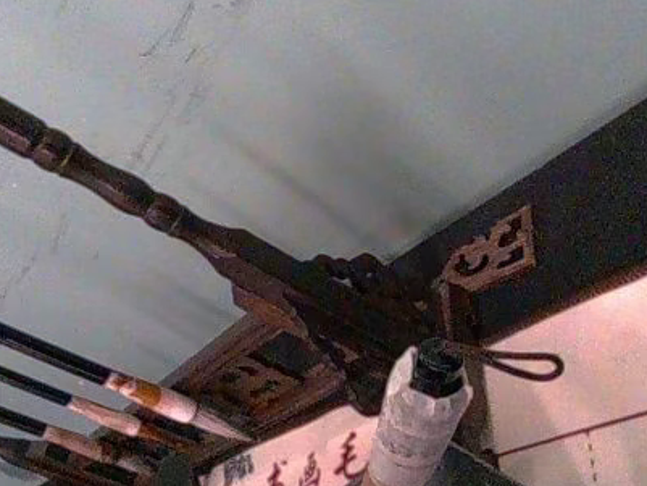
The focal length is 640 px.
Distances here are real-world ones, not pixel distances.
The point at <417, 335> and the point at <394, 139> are 0.111 m apart.
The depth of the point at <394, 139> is 0.333 m.
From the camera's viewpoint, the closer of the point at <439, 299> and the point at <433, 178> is the point at <439, 299>.
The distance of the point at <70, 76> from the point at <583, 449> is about 0.286 m.
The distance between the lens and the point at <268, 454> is 0.401 m.
